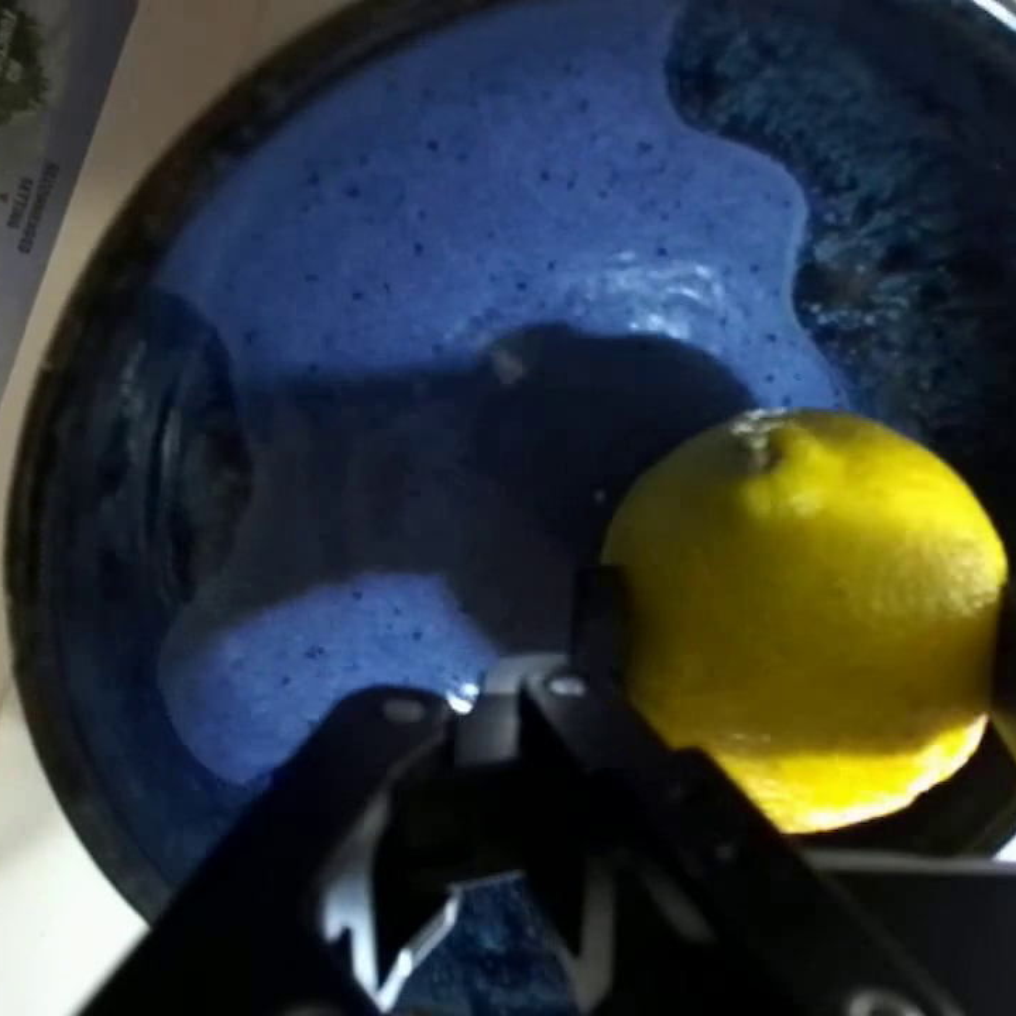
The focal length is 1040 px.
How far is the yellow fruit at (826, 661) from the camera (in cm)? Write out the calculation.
Real size ≈ 6.6 cm
Endpoints: (770, 410), (863, 822)
Apparent size = √((863 - 770)² + (822 - 410)²) = 422 px
Distance from the camera = focal length · real size / apparent size = 1040 · 6.6 / 422 = 16.3 cm
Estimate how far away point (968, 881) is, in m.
0.10
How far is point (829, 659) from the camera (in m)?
0.15
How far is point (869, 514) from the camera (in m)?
0.15
